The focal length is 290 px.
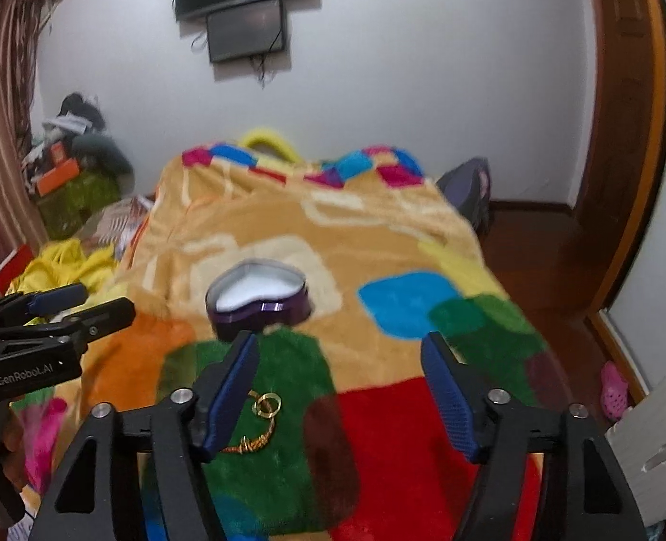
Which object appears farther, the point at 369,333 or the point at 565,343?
the point at 565,343

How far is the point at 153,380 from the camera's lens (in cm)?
20.6

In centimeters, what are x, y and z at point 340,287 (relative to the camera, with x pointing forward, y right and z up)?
(32.1, 0.8, -1.8)

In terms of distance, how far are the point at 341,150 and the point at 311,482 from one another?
1538 millimetres

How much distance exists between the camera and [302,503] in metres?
0.141

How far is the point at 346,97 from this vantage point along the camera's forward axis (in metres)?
1.302

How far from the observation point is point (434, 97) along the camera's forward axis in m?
1.280

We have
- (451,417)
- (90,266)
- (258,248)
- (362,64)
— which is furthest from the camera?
(362,64)

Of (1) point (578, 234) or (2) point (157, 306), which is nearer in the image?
(2) point (157, 306)

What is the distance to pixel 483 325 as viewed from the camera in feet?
0.844

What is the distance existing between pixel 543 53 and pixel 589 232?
3.903 feet

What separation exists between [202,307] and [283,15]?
1.406 m

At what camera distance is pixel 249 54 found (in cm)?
109.0

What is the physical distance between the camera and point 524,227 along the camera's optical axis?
1.528 metres

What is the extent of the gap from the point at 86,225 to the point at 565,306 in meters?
2.185

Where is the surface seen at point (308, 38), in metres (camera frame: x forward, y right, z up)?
(1.105, -0.125, 1.122)

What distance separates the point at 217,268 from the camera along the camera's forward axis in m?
0.370
